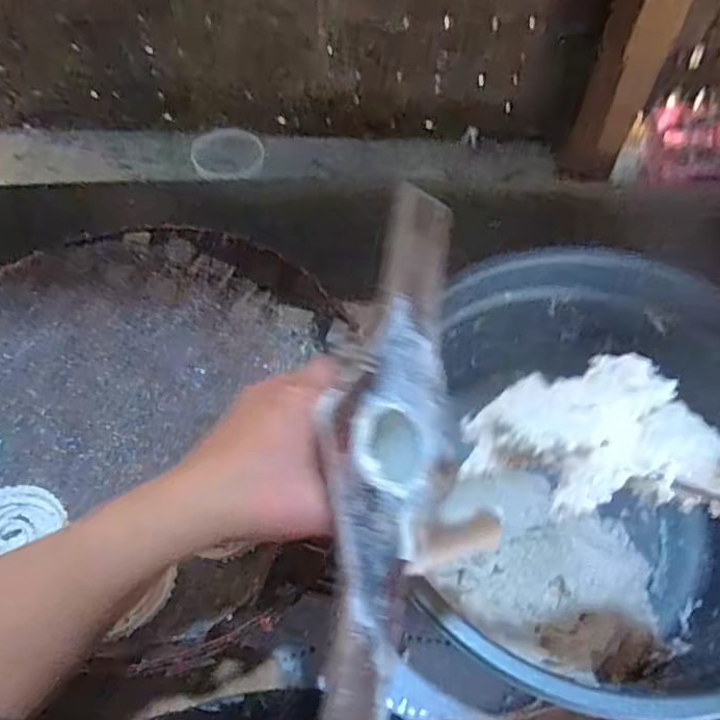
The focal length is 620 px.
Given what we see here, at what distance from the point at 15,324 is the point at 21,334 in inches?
0.44

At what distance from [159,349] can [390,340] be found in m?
0.306

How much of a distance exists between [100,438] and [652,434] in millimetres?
398

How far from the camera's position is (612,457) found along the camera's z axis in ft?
0.732

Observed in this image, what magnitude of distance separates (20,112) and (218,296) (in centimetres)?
47.7

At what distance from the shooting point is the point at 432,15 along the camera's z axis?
2.320 ft

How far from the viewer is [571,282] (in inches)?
25.49

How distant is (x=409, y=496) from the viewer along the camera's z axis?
0.254 meters

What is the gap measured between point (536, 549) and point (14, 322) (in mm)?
521

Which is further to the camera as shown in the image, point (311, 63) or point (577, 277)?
point (311, 63)

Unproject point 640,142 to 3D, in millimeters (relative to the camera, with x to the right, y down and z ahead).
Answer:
(340, -255, 823)

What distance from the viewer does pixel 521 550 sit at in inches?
23.45

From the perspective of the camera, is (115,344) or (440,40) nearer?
(115,344)

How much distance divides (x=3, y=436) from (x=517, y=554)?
472mm

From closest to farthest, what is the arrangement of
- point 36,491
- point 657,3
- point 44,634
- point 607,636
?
point 44,634
point 36,491
point 607,636
point 657,3

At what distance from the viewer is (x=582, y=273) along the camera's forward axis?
640 millimetres

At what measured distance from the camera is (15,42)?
2.416 feet

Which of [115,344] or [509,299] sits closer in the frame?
[115,344]

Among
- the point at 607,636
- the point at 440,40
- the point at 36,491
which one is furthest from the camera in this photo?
the point at 440,40

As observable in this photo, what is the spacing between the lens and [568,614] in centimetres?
54.3

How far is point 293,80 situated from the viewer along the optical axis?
76.7 centimetres

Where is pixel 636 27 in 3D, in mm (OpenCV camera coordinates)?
(243, -286, 613)

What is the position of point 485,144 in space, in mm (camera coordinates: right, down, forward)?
(154, -258, 829)
